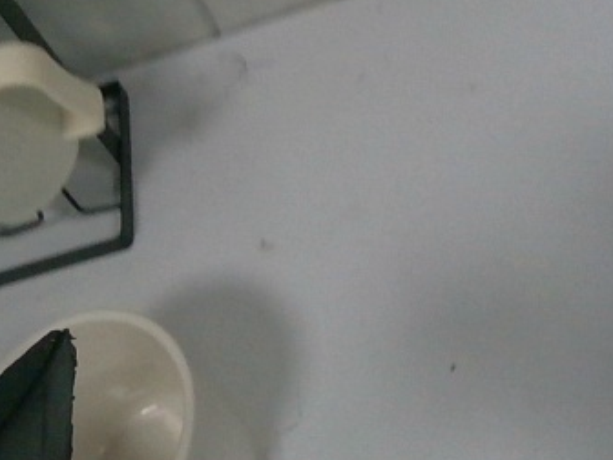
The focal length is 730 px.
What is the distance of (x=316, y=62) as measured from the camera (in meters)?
0.442

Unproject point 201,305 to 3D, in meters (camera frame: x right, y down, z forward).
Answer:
(-0.054, 0.038, 0.376)

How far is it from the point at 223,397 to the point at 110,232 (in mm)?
123

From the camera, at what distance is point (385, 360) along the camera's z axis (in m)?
0.337

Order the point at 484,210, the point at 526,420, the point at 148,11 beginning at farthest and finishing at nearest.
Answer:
1. the point at 148,11
2. the point at 484,210
3. the point at 526,420

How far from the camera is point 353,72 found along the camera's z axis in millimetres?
431

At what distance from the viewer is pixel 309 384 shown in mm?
340

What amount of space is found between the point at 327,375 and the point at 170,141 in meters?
0.182

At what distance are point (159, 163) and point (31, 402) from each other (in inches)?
14.04

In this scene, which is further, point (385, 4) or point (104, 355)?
point (385, 4)

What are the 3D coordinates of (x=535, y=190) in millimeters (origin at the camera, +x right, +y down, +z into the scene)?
(113, -20, 361)

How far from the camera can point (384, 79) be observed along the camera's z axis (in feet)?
1.384

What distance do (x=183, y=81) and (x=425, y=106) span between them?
0.160m

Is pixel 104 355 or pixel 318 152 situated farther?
pixel 318 152

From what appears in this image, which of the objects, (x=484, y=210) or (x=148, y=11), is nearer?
(x=484, y=210)

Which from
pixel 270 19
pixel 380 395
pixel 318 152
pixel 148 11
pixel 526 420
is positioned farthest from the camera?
pixel 270 19

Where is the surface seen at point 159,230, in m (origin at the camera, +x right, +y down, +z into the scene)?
(-0.082, 0.000, 0.407)

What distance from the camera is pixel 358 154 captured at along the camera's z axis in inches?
15.74

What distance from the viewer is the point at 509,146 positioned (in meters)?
0.378

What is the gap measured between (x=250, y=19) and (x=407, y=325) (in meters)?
0.234

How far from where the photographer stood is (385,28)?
0.442 meters

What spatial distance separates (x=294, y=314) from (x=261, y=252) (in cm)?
4.1

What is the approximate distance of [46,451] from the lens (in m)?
0.090
